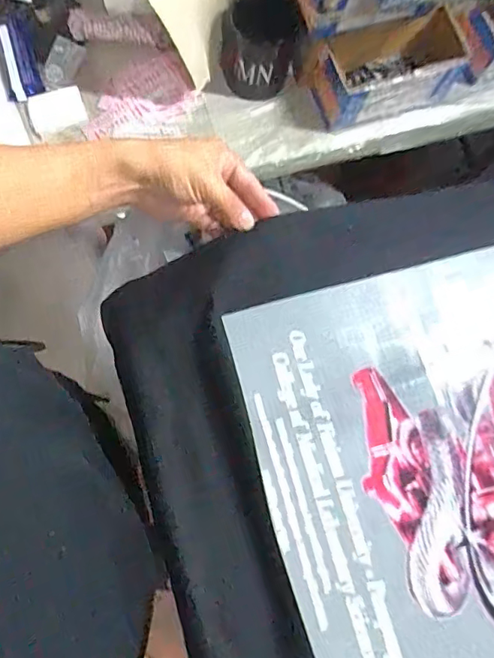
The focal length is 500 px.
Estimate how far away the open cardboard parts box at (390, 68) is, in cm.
62.9
